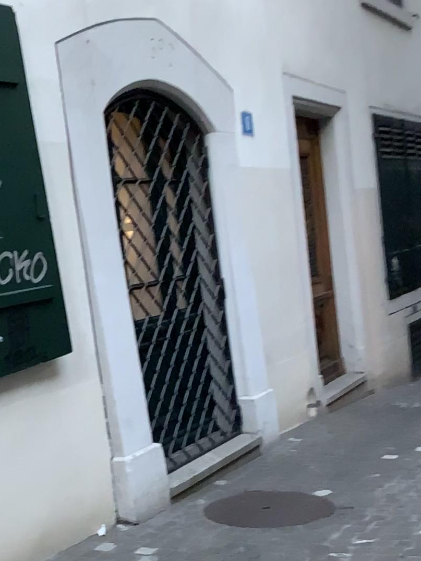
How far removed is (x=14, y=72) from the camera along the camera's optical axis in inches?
154

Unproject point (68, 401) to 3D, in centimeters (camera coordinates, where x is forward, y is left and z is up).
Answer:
(417, 72, -61)

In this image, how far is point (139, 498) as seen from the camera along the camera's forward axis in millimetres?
4531

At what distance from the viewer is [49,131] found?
4211 mm

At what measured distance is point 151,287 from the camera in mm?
4905

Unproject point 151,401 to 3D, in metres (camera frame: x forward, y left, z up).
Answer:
(4.78, 0.34, -0.70)

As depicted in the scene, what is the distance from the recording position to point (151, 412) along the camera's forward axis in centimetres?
477

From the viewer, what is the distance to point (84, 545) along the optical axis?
4.05 meters

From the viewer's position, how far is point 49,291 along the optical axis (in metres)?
3.99

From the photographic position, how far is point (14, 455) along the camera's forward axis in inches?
149

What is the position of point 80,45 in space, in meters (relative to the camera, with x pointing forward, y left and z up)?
(4.52, 0.69, 1.25)

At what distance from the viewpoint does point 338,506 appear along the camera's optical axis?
446cm
